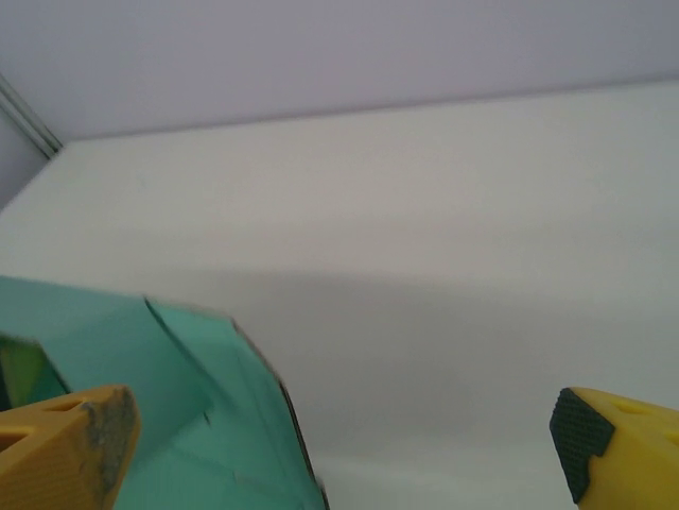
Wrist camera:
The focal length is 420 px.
1. point (x=36, y=480) further from lens than point (x=439, y=105)
A. No
B. Yes
A.
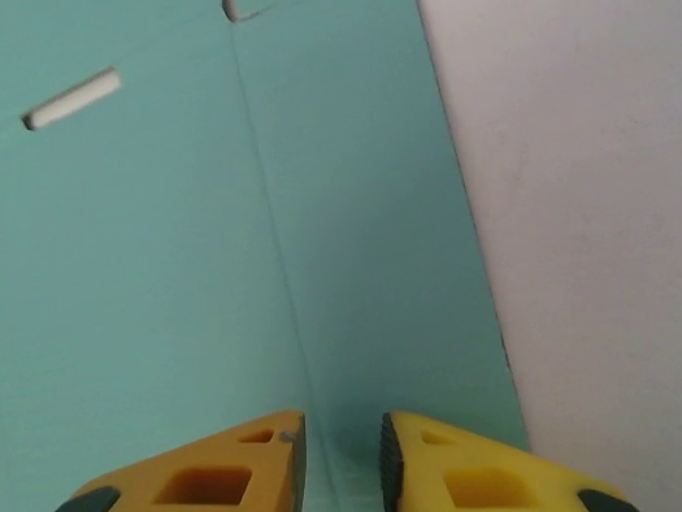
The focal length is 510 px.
2. point (x=305, y=11) further from lens than point (x=146, y=447)
A. Yes
B. No
B.
